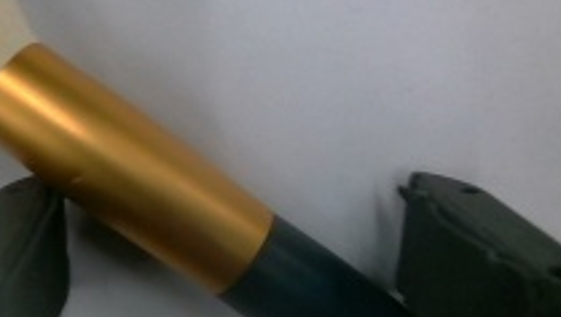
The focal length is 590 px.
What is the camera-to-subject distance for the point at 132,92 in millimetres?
100

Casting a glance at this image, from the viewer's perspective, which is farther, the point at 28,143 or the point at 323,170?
the point at 323,170

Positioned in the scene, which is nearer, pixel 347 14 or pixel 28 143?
pixel 28 143

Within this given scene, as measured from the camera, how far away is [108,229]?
0.10 m

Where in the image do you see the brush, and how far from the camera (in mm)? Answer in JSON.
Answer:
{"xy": [124, 170], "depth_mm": 84}

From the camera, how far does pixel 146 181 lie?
3.35 inches

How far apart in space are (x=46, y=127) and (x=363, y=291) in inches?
2.20

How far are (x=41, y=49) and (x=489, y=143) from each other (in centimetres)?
7.8

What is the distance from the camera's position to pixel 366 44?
0.348 ft

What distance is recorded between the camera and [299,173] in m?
0.11

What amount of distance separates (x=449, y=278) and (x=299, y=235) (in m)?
0.02

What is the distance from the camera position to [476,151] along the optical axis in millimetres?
111

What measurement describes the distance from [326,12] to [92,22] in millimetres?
41

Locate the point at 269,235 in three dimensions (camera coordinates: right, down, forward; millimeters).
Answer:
(-2, 12, 90)

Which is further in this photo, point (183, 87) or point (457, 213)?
point (183, 87)

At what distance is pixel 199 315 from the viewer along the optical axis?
105 millimetres

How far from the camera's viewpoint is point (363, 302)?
0.317ft

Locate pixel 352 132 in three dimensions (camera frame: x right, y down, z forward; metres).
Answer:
(0.012, -0.004, 0.107)
